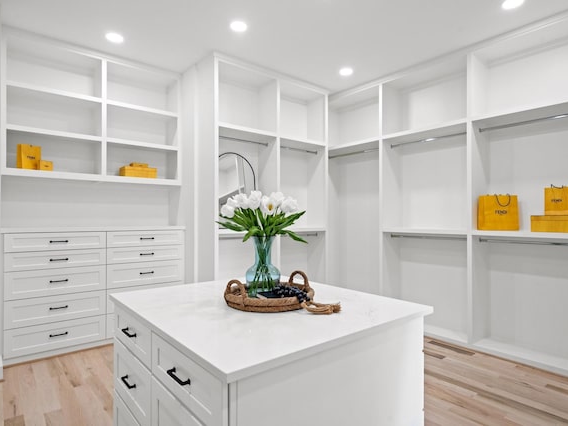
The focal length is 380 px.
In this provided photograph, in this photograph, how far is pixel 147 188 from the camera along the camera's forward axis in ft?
12.6

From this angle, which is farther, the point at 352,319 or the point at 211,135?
the point at 211,135

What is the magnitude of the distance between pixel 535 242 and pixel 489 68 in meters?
1.57

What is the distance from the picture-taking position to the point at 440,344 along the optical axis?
3.30 metres

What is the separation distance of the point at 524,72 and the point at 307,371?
3222 millimetres

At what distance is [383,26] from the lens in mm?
2908

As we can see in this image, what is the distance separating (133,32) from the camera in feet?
9.89

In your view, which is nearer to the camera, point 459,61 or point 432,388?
point 432,388

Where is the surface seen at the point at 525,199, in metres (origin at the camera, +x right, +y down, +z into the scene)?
(1.99, -0.11, 3.06)

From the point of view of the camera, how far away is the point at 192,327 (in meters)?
1.26

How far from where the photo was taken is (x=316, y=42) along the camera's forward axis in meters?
3.19

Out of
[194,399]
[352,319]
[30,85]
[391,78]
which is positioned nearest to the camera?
[194,399]

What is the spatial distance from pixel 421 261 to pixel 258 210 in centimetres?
282

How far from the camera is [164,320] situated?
4.40 feet

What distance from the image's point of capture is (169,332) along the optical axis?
3.94 ft

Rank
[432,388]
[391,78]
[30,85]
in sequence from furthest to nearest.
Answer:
[391,78] > [30,85] > [432,388]

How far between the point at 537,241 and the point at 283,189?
2.48 m

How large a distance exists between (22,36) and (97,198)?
1404mm

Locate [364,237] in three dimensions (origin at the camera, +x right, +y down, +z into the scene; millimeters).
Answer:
(946, 288, 4389)

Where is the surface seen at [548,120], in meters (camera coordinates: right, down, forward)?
(2.07, -0.72, 2.89)

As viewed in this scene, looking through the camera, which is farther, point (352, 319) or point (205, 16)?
point (205, 16)

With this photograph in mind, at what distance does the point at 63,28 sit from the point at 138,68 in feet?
2.29

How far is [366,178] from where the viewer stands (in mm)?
4377
